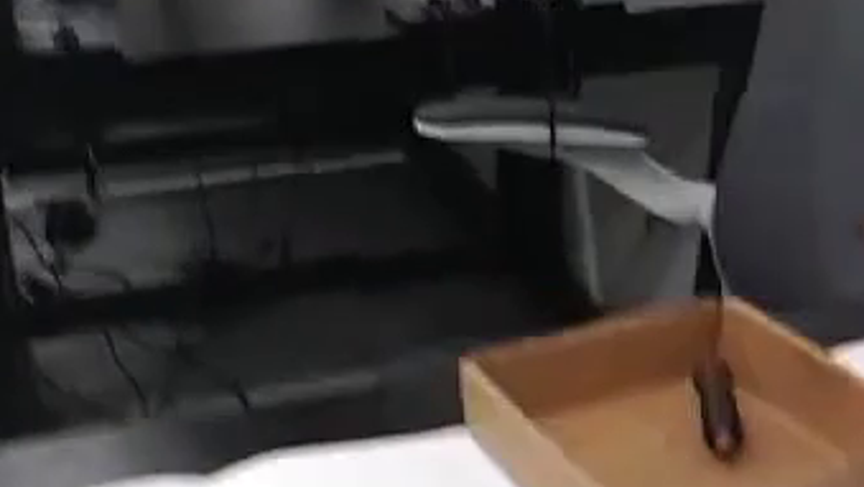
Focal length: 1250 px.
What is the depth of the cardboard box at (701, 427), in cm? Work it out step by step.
Real size ≈ 16.2 cm
Edges: (520, 485), (860, 377)
Size in the image = sqrt((860 - 520)^2 + (485 - 377)^2) = 357 px
Distance = focal length * real size / size in the image = 1250 * 16.2 / 357 = 56.7 cm
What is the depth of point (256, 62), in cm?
127.1
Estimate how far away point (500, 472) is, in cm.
56.4
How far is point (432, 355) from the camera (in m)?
2.095
